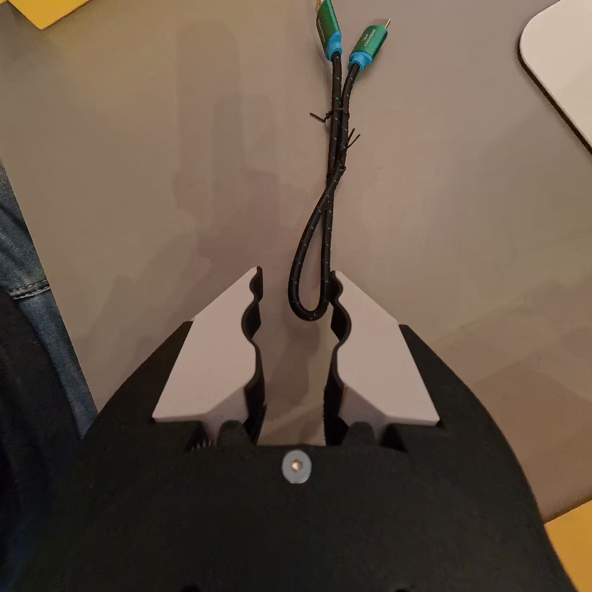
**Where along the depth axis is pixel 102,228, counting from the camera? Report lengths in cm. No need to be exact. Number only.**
20

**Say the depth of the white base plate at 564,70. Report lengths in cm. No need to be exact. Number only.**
18

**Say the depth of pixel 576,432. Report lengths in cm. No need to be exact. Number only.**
16

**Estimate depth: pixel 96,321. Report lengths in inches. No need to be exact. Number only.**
8

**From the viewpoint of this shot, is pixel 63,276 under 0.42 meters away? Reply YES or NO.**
YES

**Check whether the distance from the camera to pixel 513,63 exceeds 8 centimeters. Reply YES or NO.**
YES

